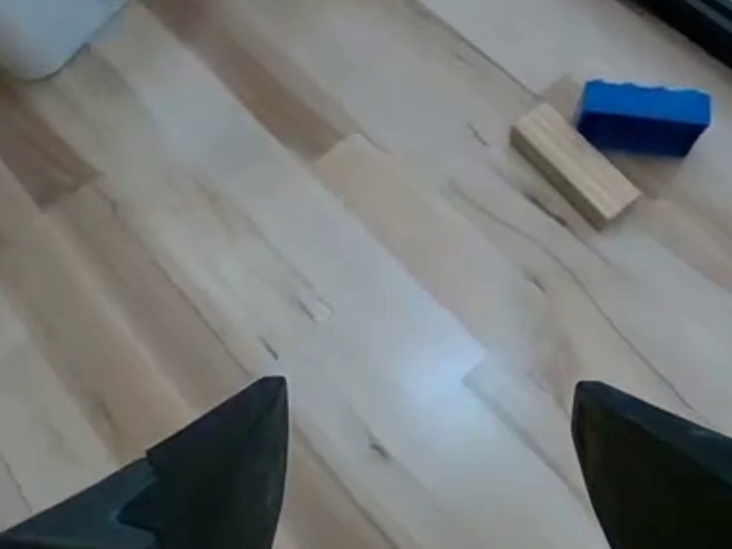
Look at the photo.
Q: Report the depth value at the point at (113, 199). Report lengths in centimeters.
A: Maybe 36.4 centimeters.
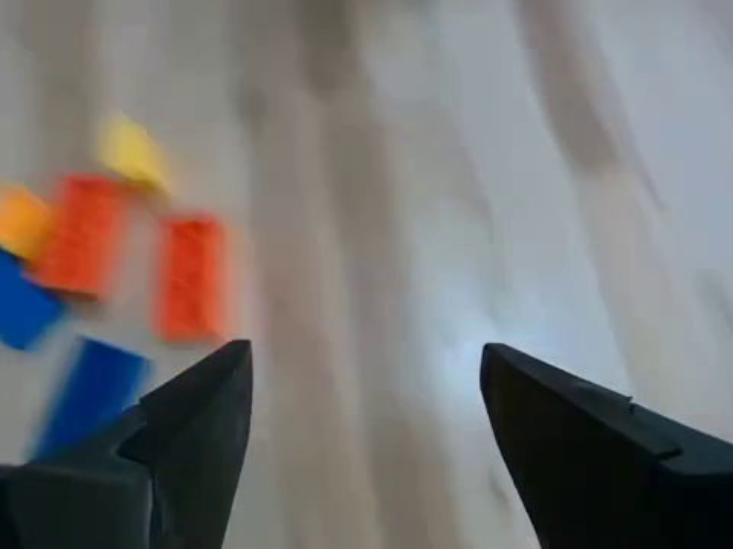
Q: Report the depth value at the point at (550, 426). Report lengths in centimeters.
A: Maybe 8.2 centimeters.
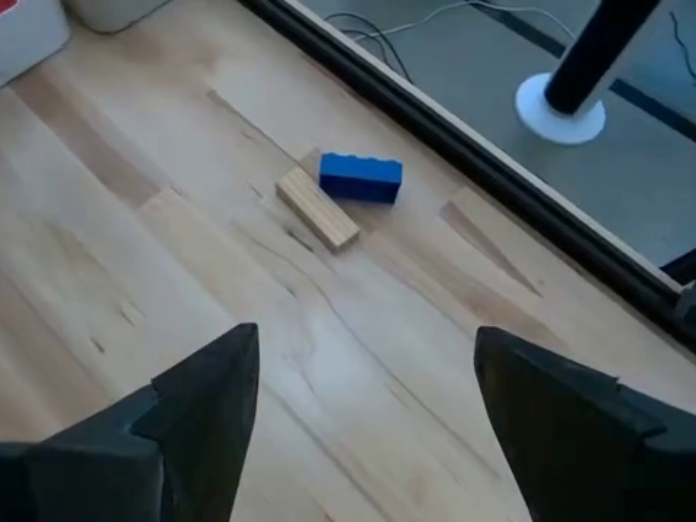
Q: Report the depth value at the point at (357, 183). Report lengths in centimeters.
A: Maybe 37.1 centimeters.
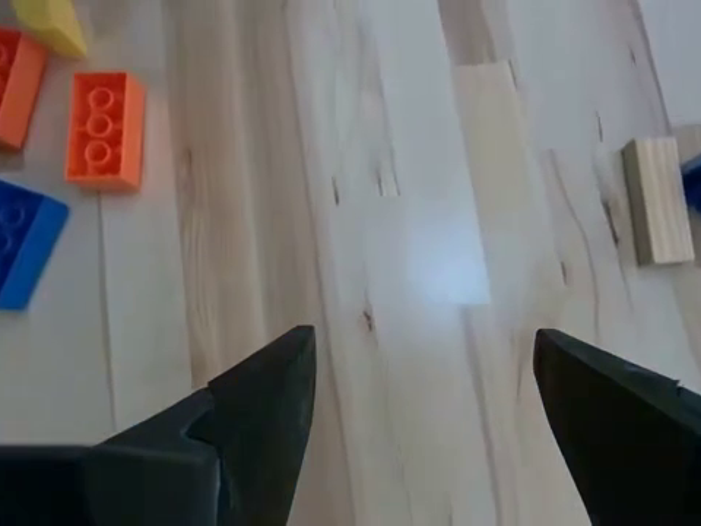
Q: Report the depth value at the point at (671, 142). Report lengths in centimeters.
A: Maybe 26.4 centimeters.
